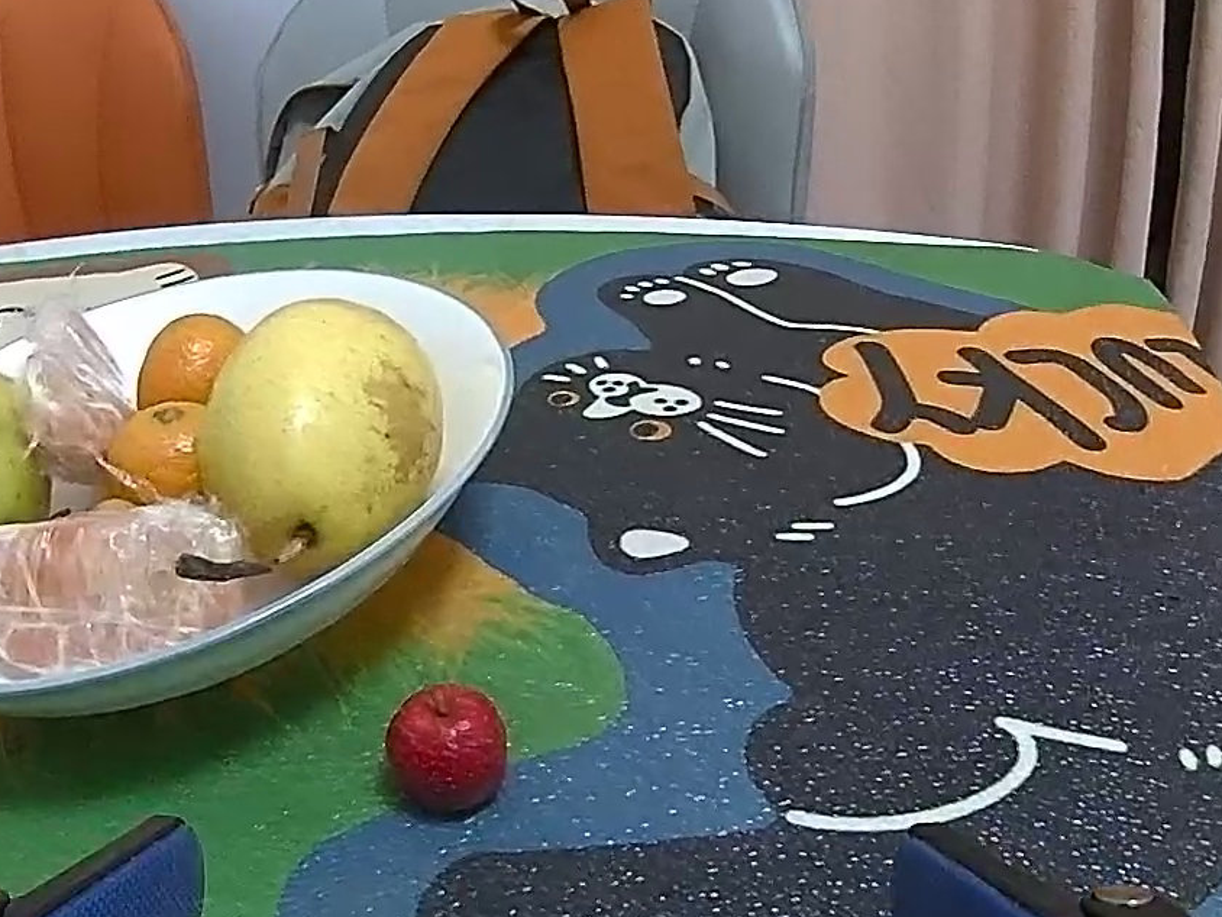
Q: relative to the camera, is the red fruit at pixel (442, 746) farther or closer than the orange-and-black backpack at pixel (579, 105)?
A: closer
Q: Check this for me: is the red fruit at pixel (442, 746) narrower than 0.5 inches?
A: no
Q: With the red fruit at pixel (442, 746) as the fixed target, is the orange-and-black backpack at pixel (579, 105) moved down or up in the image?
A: down
